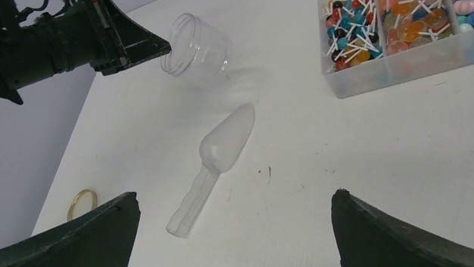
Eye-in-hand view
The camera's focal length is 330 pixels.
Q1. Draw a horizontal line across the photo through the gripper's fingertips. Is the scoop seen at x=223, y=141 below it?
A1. no

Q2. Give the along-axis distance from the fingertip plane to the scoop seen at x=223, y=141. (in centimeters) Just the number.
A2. 25.9

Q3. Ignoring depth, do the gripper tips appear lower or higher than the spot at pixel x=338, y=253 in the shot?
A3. higher

